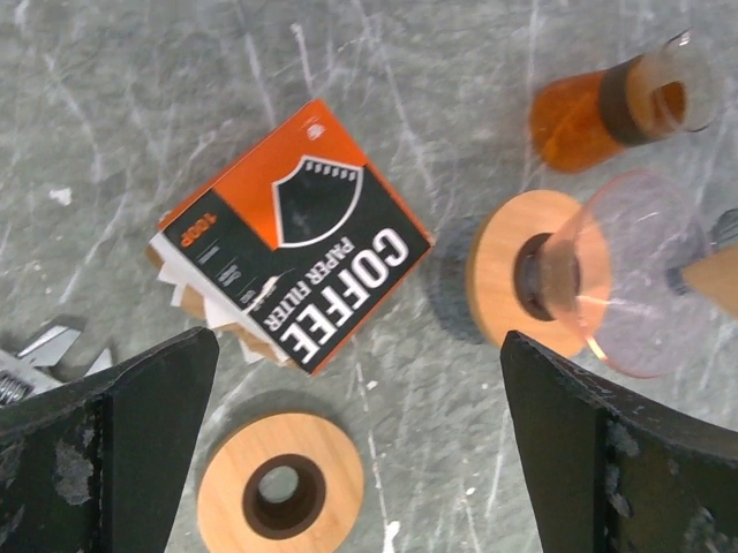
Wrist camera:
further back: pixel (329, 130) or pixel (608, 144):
Pixel (608, 144).
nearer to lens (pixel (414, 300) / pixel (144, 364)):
Pixel (144, 364).
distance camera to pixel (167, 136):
348mm.
